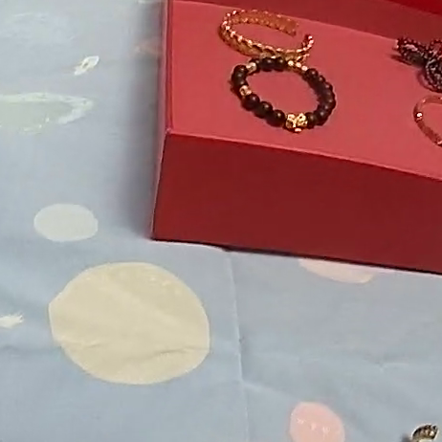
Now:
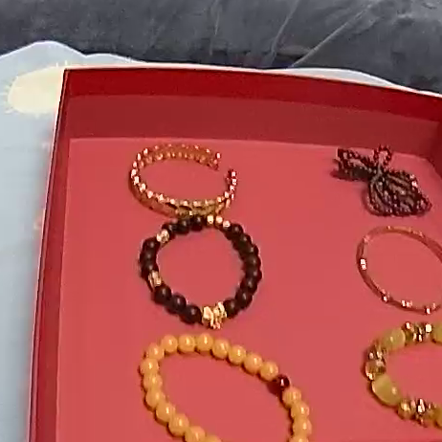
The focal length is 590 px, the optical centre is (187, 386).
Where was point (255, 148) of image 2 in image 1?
[327, 28]
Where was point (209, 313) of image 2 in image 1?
[292, 118]
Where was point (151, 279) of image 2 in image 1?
[242, 91]
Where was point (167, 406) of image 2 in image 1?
hidden
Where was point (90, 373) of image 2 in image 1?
hidden
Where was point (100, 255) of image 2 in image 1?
[196, 73]
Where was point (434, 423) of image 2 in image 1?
out of view
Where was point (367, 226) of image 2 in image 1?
[423, 95]
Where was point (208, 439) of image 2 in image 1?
hidden
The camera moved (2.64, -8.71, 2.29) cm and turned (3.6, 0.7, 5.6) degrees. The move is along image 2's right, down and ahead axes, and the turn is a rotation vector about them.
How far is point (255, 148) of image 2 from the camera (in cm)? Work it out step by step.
Same point in image 1: (327, 28)
Lens distortion: too large to triangulate
Depth ≈ 33.3 cm
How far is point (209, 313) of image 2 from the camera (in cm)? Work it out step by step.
Same point in image 1: (292, 118)
Lens distortion: too large to triangulate
Depth ≈ 24.8 cm
